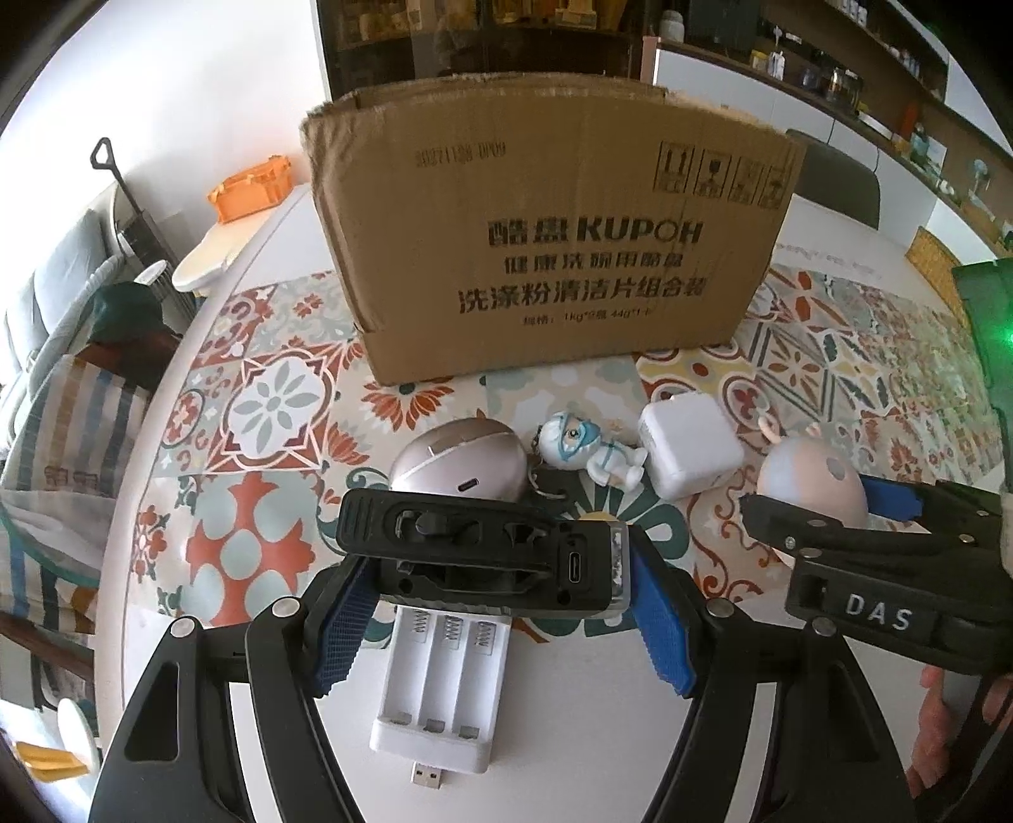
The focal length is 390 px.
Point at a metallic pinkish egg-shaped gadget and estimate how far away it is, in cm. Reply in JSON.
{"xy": [459, 459], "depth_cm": 16.2}
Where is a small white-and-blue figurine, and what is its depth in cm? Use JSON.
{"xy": [589, 447], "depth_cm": 17.1}
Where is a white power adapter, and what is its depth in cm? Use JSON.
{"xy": [687, 447], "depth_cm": 16.3}
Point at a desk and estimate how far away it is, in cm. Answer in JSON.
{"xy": [570, 728], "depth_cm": 12.4}
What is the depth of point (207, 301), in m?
0.294
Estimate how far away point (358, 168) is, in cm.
10.7
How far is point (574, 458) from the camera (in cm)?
17.2
